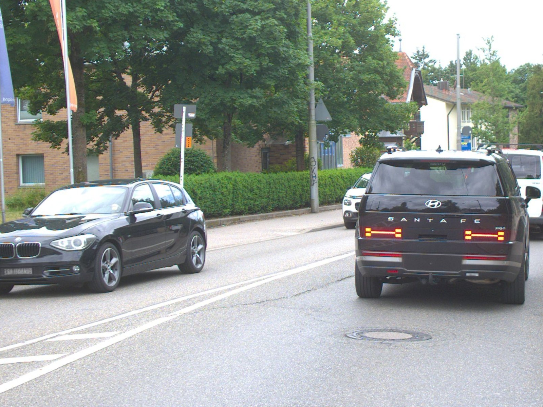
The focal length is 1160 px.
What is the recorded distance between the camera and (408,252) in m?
12.1

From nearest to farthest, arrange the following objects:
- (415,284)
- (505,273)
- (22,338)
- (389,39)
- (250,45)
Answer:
1. (22,338)
2. (505,273)
3. (415,284)
4. (250,45)
5. (389,39)

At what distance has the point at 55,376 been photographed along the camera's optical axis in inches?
341

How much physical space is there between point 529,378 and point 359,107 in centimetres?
4139

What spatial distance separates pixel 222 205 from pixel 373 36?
66.9ft

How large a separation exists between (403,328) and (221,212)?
20.8 meters

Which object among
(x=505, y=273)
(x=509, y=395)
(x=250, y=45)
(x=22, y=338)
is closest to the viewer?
(x=509, y=395)

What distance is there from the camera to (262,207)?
3525 cm

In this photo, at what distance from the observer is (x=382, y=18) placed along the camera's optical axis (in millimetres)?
49606

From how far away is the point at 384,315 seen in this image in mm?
12084

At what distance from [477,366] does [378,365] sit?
0.80m

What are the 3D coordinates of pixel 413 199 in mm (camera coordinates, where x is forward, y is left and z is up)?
(12119, -1486, 41)

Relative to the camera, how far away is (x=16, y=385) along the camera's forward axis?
8.32 metres

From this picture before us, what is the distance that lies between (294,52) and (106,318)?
82.2ft

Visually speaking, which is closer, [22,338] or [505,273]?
[22,338]

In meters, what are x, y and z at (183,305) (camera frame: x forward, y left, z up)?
(12.78, 0.96, -1.11)

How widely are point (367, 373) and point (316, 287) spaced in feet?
19.2

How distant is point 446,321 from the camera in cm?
1179

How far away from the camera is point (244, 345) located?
33.5 ft

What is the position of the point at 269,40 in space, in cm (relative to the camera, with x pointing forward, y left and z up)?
(3503, 4, 489)

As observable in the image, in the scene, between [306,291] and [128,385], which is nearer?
[128,385]

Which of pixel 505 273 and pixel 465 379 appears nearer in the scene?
pixel 465 379

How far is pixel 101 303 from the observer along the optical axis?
44.2ft
